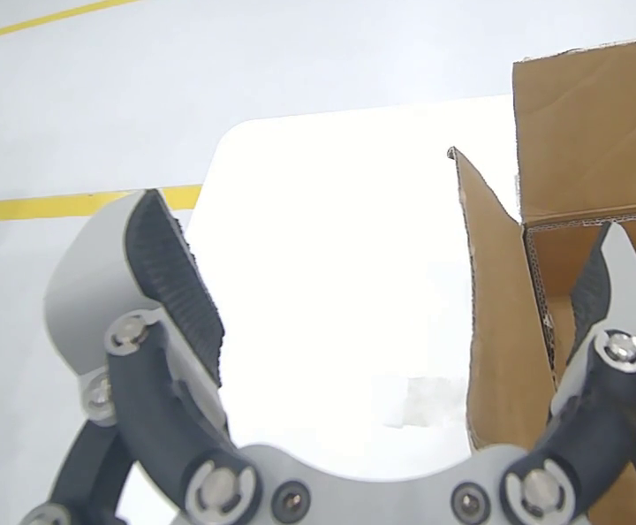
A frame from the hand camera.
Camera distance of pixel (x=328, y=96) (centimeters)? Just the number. 153.0
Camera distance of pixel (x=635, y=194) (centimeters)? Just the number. 26.4
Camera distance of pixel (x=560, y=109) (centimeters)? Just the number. 24.1
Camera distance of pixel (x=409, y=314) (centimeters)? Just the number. 46.2
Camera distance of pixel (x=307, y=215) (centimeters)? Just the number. 56.3
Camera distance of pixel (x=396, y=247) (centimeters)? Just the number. 50.0
